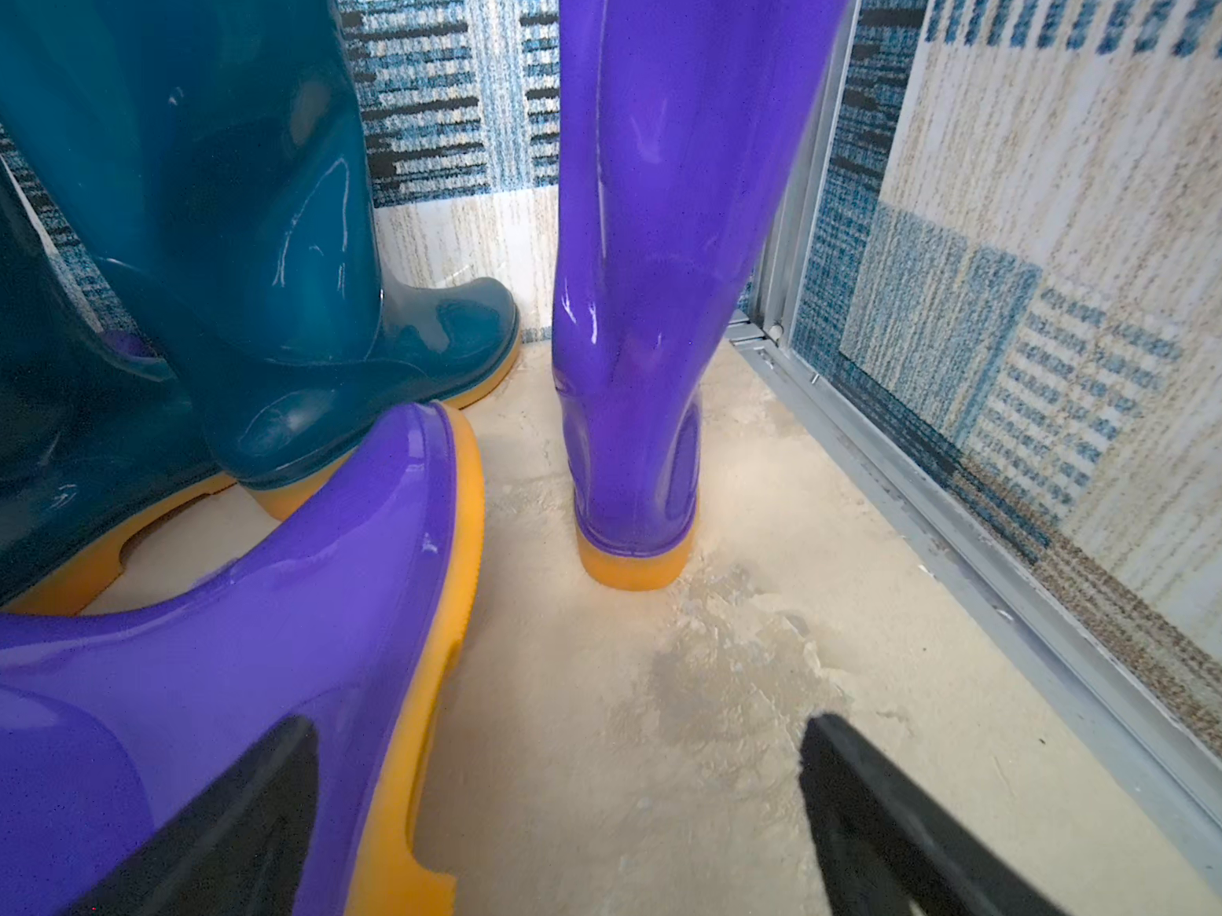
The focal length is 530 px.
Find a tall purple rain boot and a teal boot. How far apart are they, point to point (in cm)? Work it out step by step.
Tall purple rain boot: at (691, 69), depth ≈ 13.5 cm
Teal boot: at (173, 98), depth ≈ 19.8 cm
Offset across the image ≈ 18.2 cm
Depth offset = 19.8 − 13.5 = 6.3 cm
Total distance = √(offset across the image² + depth offset²) = √(18.2² + 6.3²) = 19.3 cm
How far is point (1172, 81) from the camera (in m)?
0.209
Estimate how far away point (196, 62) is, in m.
0.202
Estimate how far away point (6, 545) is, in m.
0.240
